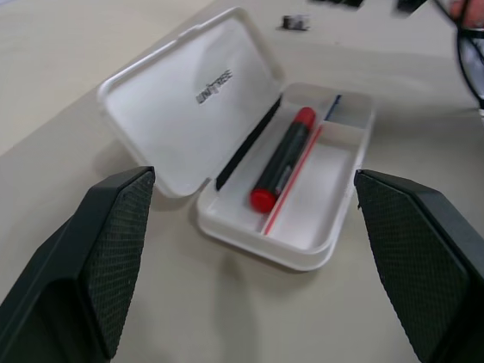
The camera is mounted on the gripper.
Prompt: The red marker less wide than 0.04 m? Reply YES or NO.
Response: YES

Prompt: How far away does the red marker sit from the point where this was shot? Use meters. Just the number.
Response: 0.22

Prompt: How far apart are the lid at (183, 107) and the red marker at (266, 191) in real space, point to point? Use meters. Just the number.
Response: 0.08

